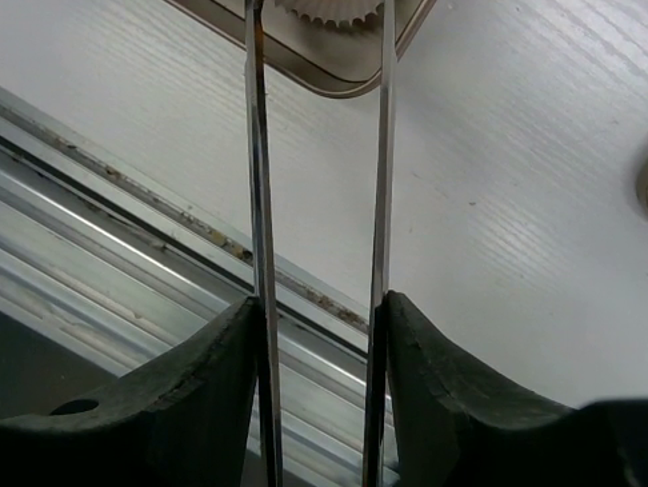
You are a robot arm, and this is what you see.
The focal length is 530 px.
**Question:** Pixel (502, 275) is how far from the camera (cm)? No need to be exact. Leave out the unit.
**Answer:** 26

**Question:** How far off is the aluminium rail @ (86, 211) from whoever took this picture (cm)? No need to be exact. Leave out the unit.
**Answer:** 29

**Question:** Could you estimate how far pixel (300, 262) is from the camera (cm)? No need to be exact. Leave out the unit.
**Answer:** 28

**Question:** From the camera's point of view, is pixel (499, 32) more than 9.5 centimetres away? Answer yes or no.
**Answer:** Yes

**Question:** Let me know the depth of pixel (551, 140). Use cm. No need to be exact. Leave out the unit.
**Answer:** 23

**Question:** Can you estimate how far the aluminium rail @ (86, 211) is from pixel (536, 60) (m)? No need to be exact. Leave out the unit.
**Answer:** 0.24

